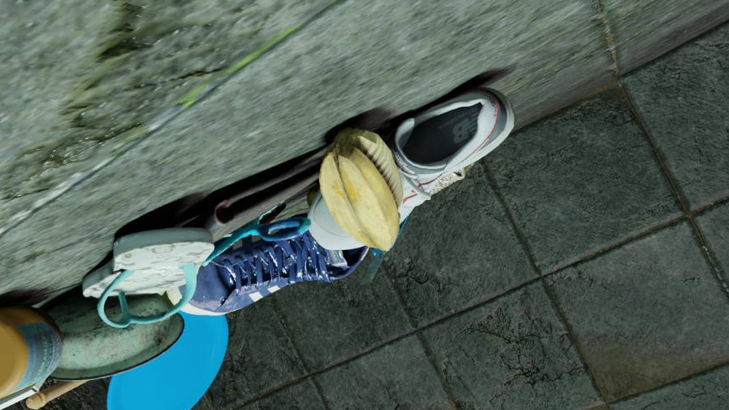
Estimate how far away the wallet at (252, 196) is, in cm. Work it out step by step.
Opposite edges: (191, 225), (324, 149)
True size parallel to the image plane ≈ 12.9 cm
Apparent size = √((324 - 191)² + (225 - 149)²) = 153 px
Focal length ≈ 760 px
Distance from the camera = focal length · true size / apparent size = 760 · 12.9 / 153 = 64.1 cm
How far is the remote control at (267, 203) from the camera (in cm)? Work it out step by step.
Opposite edges: (209, 232), (315, 174)
True size parallel to the image plane ≈ 12.8 cm
Apparent size = √((315 - 209)² + (232 - 174)²) = 121 px
Distance from the camera = focal length · true size / apparent size = 760 · 12.8 / 121 = 80.4 cm
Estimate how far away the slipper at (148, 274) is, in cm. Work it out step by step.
Opposite edges: (83, 294), (211, 236)
True size parallel to the image plane ≈ 11.9 cm
Apparent size = √((211 - 83)² + (294 - 236)²) = 141 px
Distance from the camera = focal length · true size / apparent size = 760 · 11.9 / 141 = 64.1 cm
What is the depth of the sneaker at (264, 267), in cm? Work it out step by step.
Opposite edges: (185, 306), (366, 251)
True size parallel to the image plane ≈ 21.5 cm
Apparent size = √((366 - 185)² + (306 - 251)²) = 189 px
Distance from the camera = focal length · true size / apparent size = 760 · 21.5 / 189 = 86.5 cm
